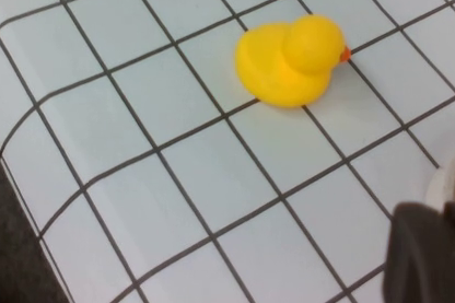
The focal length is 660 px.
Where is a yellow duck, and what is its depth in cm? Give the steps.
Location: (283, 60)
Opposite edges: (238, 74), (349, 50)
Size in the image = √((349 - 238)² + (74 - 50)²) = 114 px
Actual size ≈ 5.7 cm
Depth = focal length · actual size / size in the image = 660 · 5.7 / 114 = 33.0 cm
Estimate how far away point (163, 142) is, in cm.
32.5
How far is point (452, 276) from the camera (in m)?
0.087
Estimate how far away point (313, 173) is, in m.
0.329
